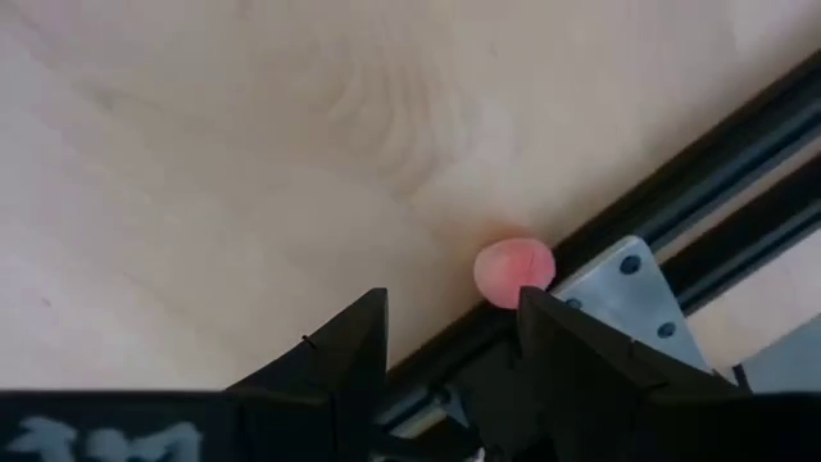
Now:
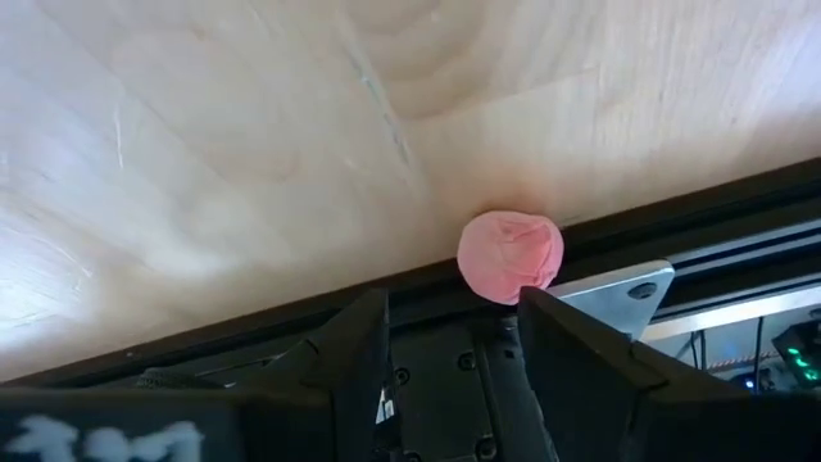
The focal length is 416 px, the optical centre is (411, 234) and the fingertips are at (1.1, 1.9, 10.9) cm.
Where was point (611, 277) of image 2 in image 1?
[599, 264]
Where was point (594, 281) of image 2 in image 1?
[585, 269]
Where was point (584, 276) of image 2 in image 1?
[576, 269]
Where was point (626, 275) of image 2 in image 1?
[609, 257]
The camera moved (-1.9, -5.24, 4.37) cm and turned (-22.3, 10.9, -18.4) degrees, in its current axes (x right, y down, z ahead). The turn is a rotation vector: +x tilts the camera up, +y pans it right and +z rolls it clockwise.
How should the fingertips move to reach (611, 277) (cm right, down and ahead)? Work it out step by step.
In image 1: (599, 264)
Lens distortion: small
Without the rotation = (599, 264) rotated by (22.3, -10.9, 18.4) degrees = (521, 148)
Shift in y = 148 - 277 = -129 px
Pixels from centre = 148 - 234 = -86 px
Depth = (focal length × move down - pixels from centre × move ahead) / shift = (416 × (-5.24) - (-86) × 4.37) / (-129) = (-2179.84 - (-375.82)) / (-129) = -1804.02 / (-129) = 14.0 cm
Right of the camera = (x - centre x) × depth / focal length = (611 - 411) × 14.0 / 416 = 6.7 cm
Down from the camera = (y - centre y) × depth / focal length = (277 - 234) × 14.0 / 416 = 1.4 cm
Offset = (right, down, depth) - fingertips = (6.7, 1.4, 14.0) - (1.1, 1.9, 10.9) = (5.6, -0.5, 3.1) cm
Would closing now pinch that exact spot? no
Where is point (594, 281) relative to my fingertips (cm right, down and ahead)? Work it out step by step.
In image 1: (585, 269)
Lens distortion: small
Without the rotation = (585, 269) rotated by (22.3, -10.9, 18.4) degrees = (508, 148)
Shift in y = 148 - 281 = -133 px
Pixels from centre = 148 - 234 = -86 px
Depth = (focal length × move down - pixels from centre × move ahead) / shift = (416 × (-5.24) - (-86) × 4.37) / (-133) = (-2179.84 - (-375.82)) / (-133) = -1804.02 / (-133) = 13.6 cm
Right of the camera = (x - centre x) × depth / focal length = (594 - 411) × 13.6 / 416 = 6.0 cm
Down from the camera = (y - centre y) × depth / focal length = (281 - 234) × 13.6 / 416 = 1.5 cm
Offset = (right, down, depth) - fingertips = (6.0, 1.5, 13.6) - (1.1, 1.9, 10.9) = (4.9, -0.4, 2.7) cm
Would closing now pinch that exact spot? no
